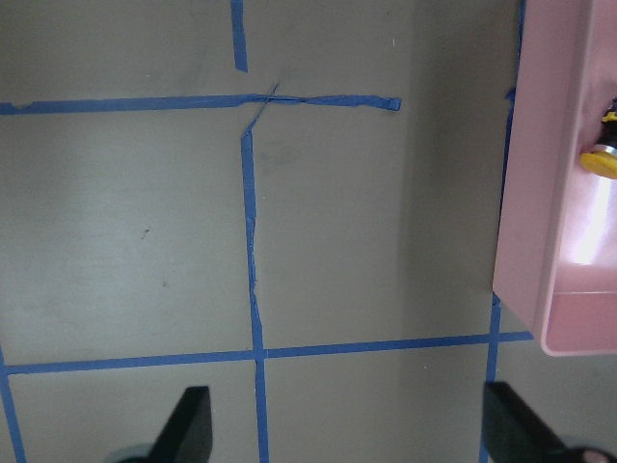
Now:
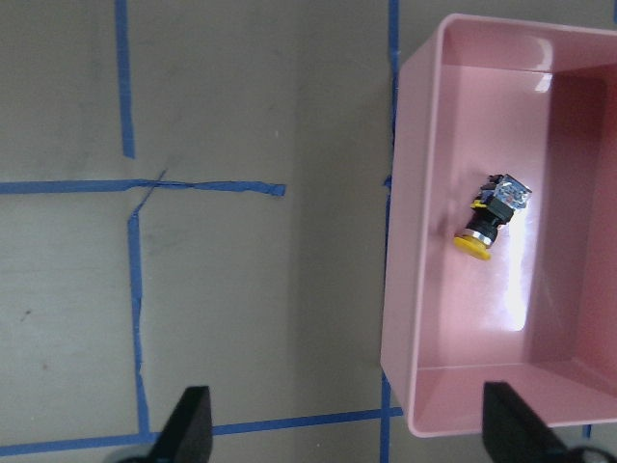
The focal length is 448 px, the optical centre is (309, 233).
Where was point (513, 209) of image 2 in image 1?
out of view
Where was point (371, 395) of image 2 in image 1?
[480, 320]
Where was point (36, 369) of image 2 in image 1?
[156, 286]
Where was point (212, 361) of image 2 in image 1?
[323, 281]
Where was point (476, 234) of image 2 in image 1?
[609, 149]
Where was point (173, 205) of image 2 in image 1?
[285, 122]
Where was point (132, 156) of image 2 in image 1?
[244, 69]
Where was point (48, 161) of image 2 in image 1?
[163, 76]
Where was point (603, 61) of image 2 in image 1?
out of view
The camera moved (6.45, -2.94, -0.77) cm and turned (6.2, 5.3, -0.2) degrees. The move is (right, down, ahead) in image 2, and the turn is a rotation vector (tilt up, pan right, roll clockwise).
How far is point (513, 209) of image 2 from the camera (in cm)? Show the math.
Match in image 1: out of view, so can't triangulate
Depth by eye ≈ 41.2 cm
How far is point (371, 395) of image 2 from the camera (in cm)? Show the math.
Match in image 1: (480, 320)
Lens distortion: small
Without the rotation = (480, 320) rotated by (-6.2, -5.3, 0.2) degrees = (437, 369)
Parallax in x = 437 - 371 = 66 px
Pixels from centre = 437 - 309 = 128 px
Depth = (focal length · move right - pixels from centre · move ahead) / parallax = (448 · 6.45 - 128 · (-0.77)) / 66 = (2889.6 - (-98.56)) / 66 = 2988.16 / 66 = 45.3 cm
